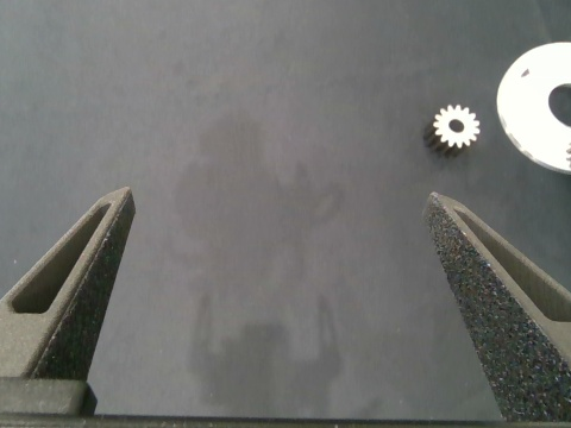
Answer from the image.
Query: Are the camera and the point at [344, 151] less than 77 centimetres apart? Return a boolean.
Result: True
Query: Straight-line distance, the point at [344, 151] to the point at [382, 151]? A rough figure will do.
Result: Somewhere around 4 centimetres.
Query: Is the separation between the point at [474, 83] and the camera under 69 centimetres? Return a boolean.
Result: True
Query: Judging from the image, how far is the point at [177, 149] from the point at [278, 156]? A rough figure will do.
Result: The distance is about 10 centimetres.
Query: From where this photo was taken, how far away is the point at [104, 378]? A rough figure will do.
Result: Roughly 32 centimetres from the viewpoint.
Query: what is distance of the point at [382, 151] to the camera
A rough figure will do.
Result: Approximately 39 centimetres.
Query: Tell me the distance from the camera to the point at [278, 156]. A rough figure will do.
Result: 38 centimetres from the camera.
